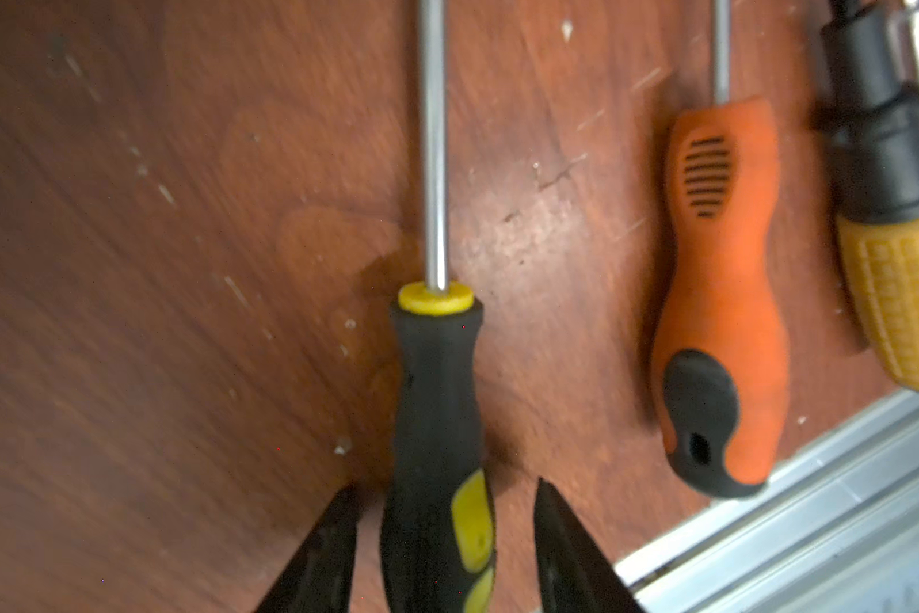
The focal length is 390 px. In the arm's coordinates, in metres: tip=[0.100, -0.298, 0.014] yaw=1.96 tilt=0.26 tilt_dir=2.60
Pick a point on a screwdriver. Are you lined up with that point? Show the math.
Screwdriver: pixel (720, 338)
Going straight down, the gripper lands at: (448, 499)
Offset right in the image ≈ 0.055 m
Offset up in the image ≈ 0.041 m
Image right, in the arm's axes = (cos(yaw), sin(yaw)) = (cos(1.96), sin(1.96)) = (-0.379, 0.925)
Image up, in the arm's axes = (-sin(yaw), cos(yaw)) = (-0.925, -0.379)
Move = offset right × image right + offset up × image up = 0.055 × (-0.379, 0.925) + 0.041 × (-0.925, -0.379) = (-0.059, 0.035) m
Goal = tip + move = (0.100, -0.298) + (-0.059, 0.035) = (0.041, -0.263) m
Length of the move = √((-0.059)² + 0.035²) = 0.069 m
Lined up (within 0.02 m)? 0.069 ≥ 0.02, so no
